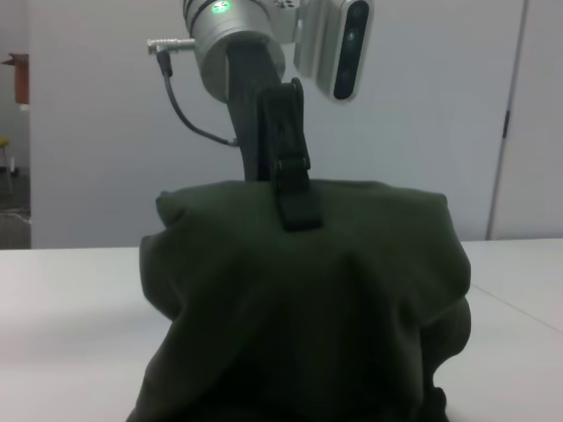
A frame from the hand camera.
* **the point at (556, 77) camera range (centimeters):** 96.2
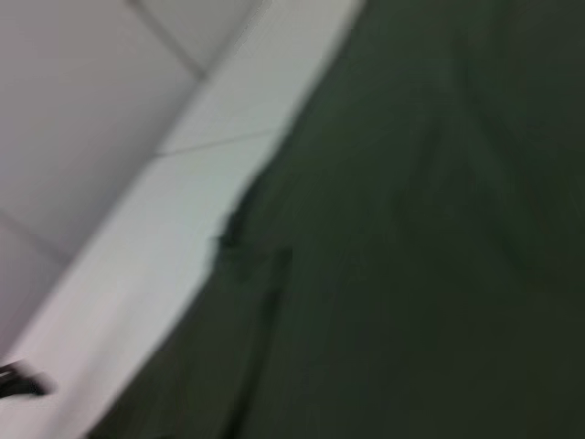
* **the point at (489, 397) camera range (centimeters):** 29.9
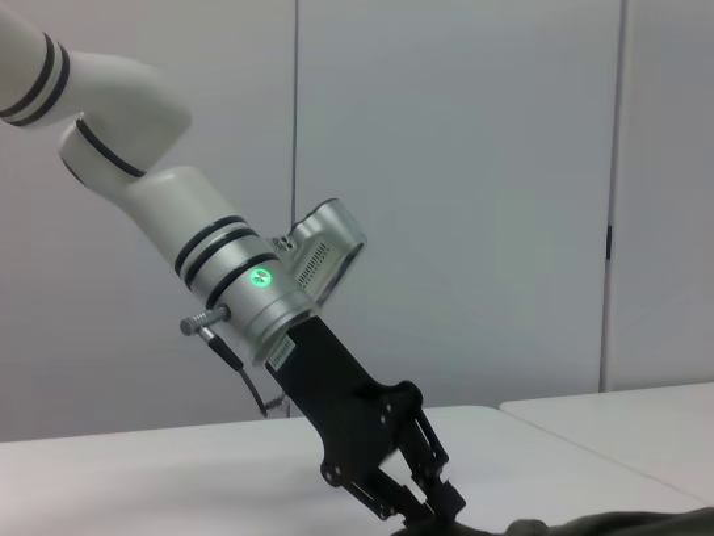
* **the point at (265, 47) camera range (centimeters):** 101.4
